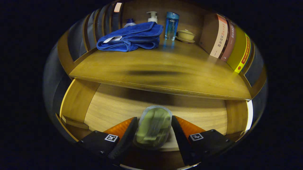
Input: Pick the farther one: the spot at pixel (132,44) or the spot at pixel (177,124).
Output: the spot at pixel (132,44)
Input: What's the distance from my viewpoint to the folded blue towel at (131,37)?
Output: 14.1cm
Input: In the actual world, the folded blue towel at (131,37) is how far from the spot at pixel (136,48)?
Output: 3.8cm
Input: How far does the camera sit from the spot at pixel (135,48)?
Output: 16.7cm
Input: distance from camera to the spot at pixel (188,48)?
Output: 22.1cm
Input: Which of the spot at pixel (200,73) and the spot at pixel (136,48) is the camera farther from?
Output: the spot at pixel (136,48)
